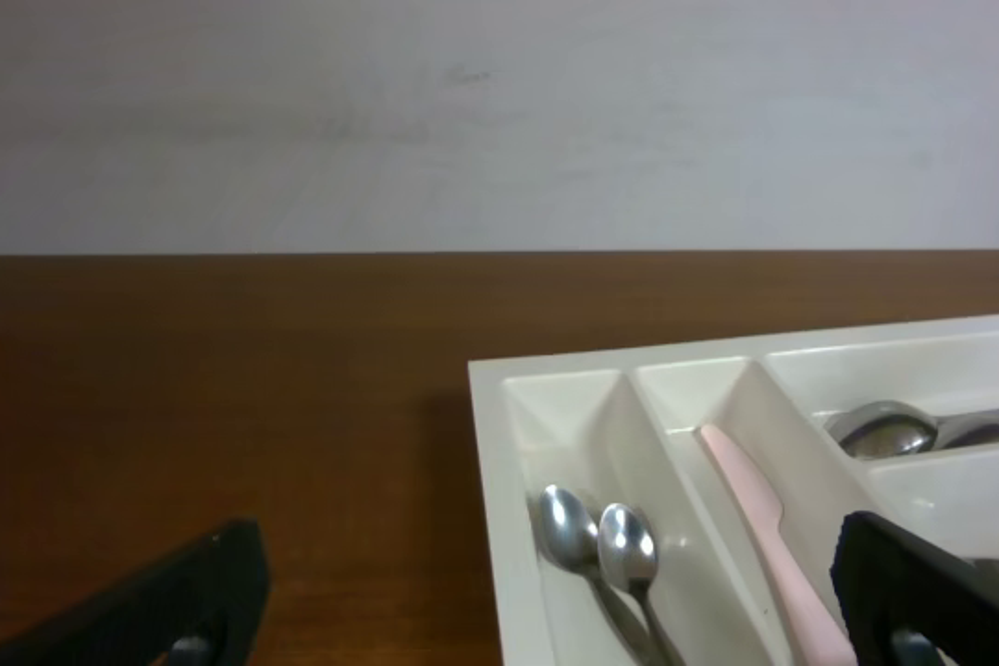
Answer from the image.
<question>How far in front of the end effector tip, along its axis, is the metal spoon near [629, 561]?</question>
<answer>Approx. 0.132m.</answer>
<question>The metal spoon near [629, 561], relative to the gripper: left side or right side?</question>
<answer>Right.</answer>
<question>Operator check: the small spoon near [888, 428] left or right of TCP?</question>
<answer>Right.</answer>
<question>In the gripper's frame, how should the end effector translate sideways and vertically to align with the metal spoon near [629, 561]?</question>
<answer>0.035m right / 0.144m down.</answer>
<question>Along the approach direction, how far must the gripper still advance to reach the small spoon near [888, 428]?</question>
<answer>Approx. 0.233m.</answer>
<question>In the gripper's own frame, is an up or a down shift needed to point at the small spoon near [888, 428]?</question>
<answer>Down.</answer>
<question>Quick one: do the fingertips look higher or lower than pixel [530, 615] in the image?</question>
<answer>Higher.</answer>
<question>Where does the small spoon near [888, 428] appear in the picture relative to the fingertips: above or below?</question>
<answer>Above.</answer>
